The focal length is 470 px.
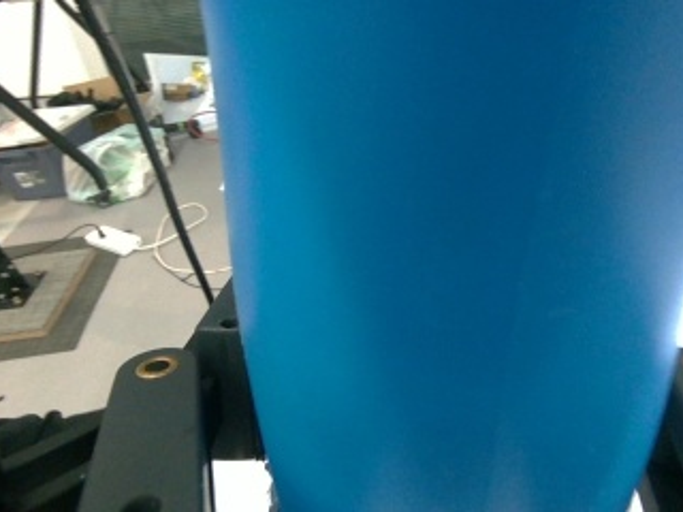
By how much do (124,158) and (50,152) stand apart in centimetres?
31.4

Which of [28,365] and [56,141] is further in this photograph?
[56,141]

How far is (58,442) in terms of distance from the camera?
70 millimetres

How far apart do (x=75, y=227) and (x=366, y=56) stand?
220.9cm

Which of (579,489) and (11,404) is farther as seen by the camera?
(11,404)

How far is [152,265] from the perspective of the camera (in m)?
1.660

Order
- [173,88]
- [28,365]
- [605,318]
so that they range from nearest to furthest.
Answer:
[605,318] → [28,365] → [173,88]

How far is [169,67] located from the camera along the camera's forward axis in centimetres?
318.0

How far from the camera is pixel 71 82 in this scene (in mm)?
3333

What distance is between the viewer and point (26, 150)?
2093 millimetres

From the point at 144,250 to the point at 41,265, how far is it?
0.373m

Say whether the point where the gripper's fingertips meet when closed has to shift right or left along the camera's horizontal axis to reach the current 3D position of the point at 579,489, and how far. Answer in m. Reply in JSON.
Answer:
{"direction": "right", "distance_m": 0.018}

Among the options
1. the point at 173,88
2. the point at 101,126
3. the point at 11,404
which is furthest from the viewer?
the point at 173,88

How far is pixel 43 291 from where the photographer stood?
1.605m

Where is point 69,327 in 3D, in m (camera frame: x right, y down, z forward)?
(-0.829, 0.219, 1.445)

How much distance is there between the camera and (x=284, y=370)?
0.058 m

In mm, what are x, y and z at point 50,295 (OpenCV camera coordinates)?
(-973, 133, 1586)

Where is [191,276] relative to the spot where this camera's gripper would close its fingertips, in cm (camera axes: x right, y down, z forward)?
(-51.9, 6.2, 147.8)

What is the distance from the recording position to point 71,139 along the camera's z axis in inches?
84.18

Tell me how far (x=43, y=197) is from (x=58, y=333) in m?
1.105

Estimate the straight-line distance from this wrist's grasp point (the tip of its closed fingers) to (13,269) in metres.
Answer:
1.864

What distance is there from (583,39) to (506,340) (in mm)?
28

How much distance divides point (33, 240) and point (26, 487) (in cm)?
219.6

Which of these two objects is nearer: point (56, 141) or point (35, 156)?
point (56, 141)

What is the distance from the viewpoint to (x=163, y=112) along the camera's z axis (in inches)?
109.55

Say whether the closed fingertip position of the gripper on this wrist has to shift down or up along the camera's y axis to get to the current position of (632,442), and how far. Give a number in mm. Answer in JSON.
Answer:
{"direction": "down", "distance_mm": 18}

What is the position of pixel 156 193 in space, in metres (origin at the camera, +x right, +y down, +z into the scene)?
(-0.836, -0.286, 2.141)
